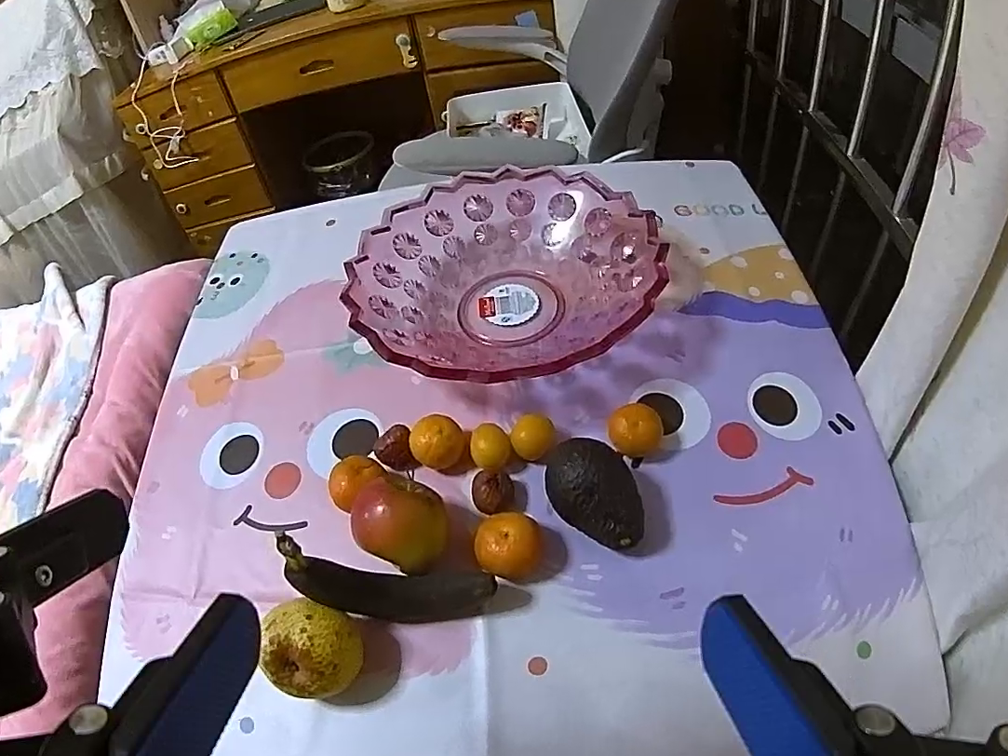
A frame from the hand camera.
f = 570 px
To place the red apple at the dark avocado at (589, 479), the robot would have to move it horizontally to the right in the image.
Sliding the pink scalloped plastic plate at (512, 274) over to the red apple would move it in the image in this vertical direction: down.
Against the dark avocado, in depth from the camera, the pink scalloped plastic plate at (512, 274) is farther.
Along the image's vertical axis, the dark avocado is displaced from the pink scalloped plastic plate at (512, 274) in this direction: down.
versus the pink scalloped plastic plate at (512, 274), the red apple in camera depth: closer
